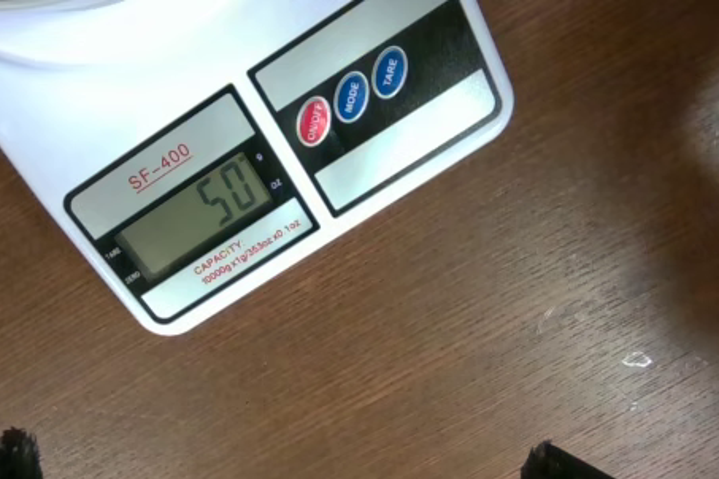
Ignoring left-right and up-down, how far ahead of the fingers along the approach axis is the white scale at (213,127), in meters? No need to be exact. 0.10 meters
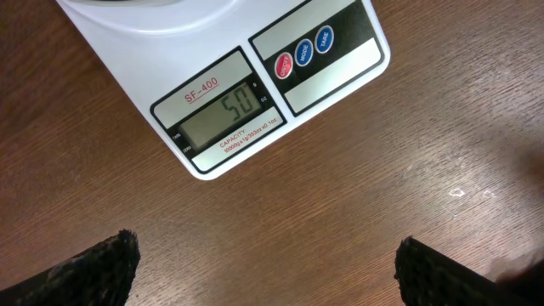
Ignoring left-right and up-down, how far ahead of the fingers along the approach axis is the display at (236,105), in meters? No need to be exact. 0.10 meters
